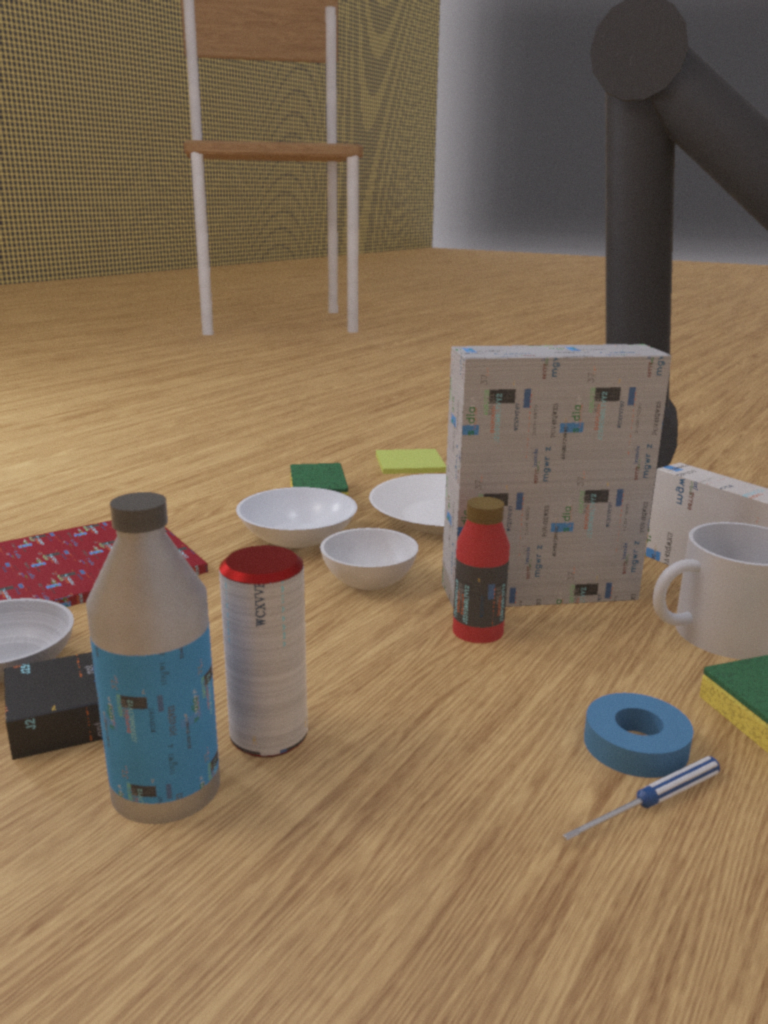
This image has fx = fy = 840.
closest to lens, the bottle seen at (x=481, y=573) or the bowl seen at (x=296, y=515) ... the bottle
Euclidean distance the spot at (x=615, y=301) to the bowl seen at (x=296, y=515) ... 41.5 cm
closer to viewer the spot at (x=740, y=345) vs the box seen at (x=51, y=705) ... the box seen at (x=51, y=705)
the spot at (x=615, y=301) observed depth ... 88.6 cm
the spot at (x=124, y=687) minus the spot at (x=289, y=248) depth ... -404.1 cm
